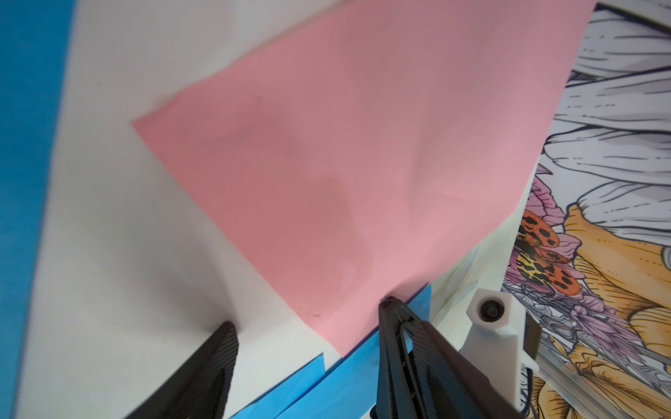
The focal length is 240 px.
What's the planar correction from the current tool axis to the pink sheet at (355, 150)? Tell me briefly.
Move 1.0 cm to the right and 6.5 cm up.
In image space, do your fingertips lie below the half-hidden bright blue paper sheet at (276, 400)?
No.
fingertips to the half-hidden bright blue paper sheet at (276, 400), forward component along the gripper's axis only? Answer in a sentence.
Projected onto the approach axis, the distance from the fingertips to the half-hidden bright blue paper sheet at (276, 400) comes to 1.4 cm.
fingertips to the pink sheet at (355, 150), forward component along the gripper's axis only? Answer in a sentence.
Projected onto the approach axis, the distance from the fingertips to the pink sheet at (355, 150) comes to 2.3 cm.
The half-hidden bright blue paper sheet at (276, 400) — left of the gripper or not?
yes
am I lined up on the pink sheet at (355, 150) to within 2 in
no
